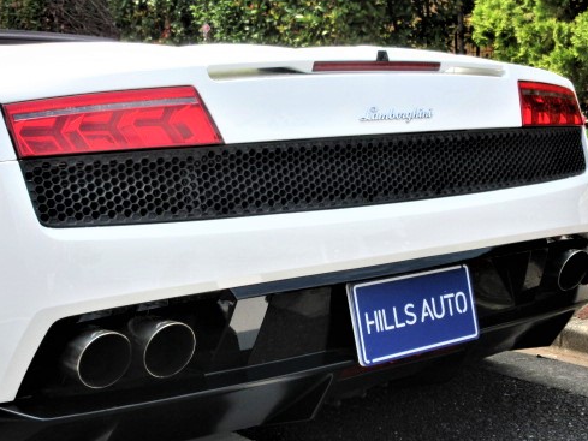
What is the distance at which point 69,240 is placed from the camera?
186 centimetres

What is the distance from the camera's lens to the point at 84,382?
73.7 inches

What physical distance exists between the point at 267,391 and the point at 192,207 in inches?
19.3

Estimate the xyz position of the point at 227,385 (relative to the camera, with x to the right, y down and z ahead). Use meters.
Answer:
(-0.16, 0.39, 2.10)

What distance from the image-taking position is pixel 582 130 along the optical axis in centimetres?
299

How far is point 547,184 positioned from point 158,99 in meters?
1.32

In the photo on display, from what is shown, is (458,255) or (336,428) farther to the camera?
(336,428)

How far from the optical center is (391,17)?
701 centimetres

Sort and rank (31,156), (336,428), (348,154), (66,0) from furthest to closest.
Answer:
(66,0) → (336,428) → (348,154) → (31,156)

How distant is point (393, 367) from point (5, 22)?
13.6 metres

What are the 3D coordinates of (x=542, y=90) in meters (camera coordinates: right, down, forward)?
(0.78, -0.41, 2.82)

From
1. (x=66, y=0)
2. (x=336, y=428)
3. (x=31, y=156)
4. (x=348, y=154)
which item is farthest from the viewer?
(x=66, y=0)

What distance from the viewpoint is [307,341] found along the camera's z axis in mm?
2255

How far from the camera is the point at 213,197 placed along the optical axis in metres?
2.06

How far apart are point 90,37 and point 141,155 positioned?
2.24m

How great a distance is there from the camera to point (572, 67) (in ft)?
17.5

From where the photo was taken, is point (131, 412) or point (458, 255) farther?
point (458, 255)

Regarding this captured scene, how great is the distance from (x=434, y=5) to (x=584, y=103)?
6.06ft

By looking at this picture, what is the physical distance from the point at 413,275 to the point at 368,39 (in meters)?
4.74

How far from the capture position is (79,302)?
1866 millimetres

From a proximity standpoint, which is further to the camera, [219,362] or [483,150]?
[483,150]

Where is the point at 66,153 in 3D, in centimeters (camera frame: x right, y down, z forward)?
(-49, -15, 191)

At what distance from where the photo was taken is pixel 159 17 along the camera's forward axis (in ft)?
33.2
